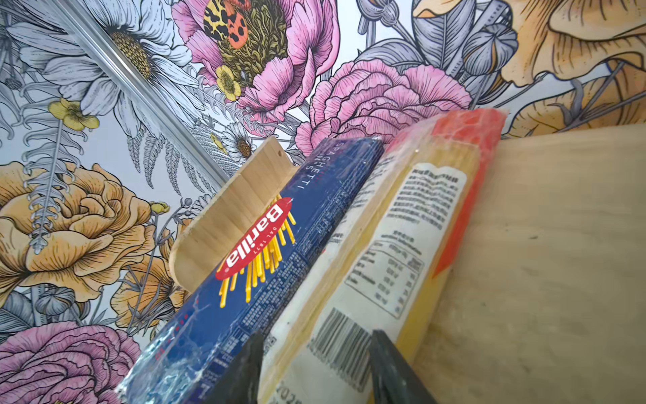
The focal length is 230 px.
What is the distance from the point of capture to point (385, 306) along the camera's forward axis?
0.350 feet

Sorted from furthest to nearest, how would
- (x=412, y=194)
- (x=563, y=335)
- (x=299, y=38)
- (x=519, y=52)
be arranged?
1. (x=299, y=38)
2. (x=519, y=52)
3. (x=412, y=194)
4. (x=563, y=335)

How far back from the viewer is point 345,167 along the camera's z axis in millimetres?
204

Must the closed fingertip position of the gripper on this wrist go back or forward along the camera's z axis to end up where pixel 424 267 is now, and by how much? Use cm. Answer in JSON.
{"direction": "forward", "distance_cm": 2.1}

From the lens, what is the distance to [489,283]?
0.121 metres

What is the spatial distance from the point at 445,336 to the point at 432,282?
0.027 meters

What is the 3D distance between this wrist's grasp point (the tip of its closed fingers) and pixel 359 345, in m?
0.022

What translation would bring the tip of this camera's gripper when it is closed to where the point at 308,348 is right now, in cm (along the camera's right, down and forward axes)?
(-0.3, 0.7, 1.0)

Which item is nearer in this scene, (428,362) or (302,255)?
(428,362)

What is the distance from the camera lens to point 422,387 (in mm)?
64

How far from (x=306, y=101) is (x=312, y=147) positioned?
9.4cm

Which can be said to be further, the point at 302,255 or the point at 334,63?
the point at 334,63

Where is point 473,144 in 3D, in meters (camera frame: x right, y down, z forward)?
(0.105, -0.044, 0.152)

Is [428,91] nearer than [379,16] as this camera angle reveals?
No

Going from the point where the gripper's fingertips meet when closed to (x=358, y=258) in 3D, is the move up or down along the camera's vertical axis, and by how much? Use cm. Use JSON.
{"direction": "up", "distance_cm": 2.7}

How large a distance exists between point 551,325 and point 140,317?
2.400ft

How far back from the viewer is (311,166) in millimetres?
222

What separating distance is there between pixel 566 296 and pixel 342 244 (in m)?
0.109

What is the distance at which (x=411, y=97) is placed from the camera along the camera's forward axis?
1.102ft

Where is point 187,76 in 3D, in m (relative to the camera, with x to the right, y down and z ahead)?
(-0.278, -0.276, 0.487)

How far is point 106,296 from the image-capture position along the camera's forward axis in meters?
0.506

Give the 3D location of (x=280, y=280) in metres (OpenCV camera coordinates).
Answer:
(-0.026, 0.045, 0.162)

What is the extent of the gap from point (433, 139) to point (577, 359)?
13.1cm

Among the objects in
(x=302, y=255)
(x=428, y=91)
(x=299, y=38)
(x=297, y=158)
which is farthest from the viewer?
(x=297, y=158)

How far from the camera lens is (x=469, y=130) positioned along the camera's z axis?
0.524 feet

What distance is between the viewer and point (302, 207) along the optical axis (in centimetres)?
18.9

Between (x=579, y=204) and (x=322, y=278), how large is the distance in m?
0.147
